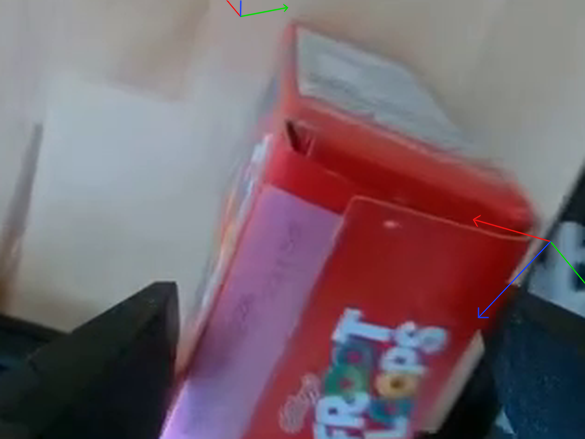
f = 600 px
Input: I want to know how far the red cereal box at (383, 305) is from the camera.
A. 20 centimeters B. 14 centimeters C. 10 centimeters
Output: C
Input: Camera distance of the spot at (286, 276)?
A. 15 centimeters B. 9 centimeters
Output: B
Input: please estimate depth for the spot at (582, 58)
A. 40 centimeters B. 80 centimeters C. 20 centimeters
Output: C
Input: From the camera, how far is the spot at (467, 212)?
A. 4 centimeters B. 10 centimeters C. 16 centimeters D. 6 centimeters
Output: B
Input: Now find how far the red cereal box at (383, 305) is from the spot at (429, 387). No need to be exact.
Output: 2 centimeters
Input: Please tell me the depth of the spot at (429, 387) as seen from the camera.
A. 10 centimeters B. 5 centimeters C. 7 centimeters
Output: A
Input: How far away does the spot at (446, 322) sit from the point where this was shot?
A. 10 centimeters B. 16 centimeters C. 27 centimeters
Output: A
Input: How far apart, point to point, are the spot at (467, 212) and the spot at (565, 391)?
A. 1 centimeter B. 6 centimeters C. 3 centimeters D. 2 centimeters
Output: C
